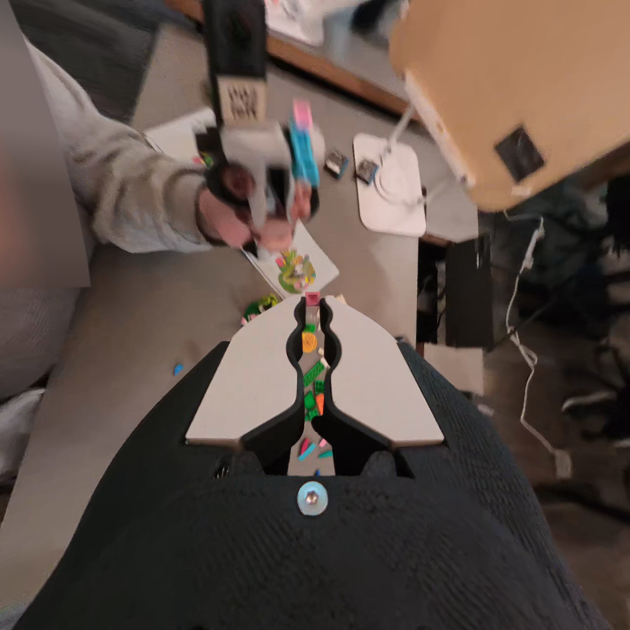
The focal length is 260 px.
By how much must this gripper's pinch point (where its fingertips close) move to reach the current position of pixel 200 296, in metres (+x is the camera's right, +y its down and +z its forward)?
(-0.184, -0.022, 0.283)

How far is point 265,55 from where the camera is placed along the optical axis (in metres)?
0.209

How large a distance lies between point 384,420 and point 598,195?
3.217m

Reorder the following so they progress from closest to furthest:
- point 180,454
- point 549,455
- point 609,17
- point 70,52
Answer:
point 180,454, point 609,17, point 70,52, point 549,455

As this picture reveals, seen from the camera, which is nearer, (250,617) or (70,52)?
(250,617)

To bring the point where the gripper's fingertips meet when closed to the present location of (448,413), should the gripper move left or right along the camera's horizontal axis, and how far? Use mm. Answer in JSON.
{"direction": "right", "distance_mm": 36}

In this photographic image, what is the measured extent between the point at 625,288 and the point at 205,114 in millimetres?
2948

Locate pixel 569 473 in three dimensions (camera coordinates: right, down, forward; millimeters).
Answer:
(1494, 931, 1554)

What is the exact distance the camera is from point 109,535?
0.048 m

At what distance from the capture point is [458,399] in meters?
0.074

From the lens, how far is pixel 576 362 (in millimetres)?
1777

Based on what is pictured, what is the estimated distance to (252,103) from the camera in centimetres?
23.0

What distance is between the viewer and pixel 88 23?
1.171 m

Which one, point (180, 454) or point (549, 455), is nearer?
point (180, 454)

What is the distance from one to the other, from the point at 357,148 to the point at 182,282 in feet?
1.532

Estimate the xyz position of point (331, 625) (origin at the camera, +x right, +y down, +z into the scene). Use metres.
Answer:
(0.002, 0.043, 0.037)

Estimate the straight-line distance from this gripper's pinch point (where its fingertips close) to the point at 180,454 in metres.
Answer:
0.098

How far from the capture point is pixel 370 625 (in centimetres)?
3.7

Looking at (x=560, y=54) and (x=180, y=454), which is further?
(x=560, y=54)

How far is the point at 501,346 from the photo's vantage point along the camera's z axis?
1.596 metres

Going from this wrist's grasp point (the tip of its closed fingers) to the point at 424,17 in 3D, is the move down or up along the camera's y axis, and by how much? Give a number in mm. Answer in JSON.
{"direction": "up", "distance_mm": 433}

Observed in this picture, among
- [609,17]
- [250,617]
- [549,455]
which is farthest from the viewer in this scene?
[549,455]

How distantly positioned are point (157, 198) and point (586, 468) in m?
2.523

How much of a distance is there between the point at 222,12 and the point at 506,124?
40.2 centimetres

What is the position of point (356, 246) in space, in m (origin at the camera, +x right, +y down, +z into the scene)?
(0.084, -0.140, 0.540)

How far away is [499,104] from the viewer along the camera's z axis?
1.244 ft

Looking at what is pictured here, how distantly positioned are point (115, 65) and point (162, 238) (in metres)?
1.510
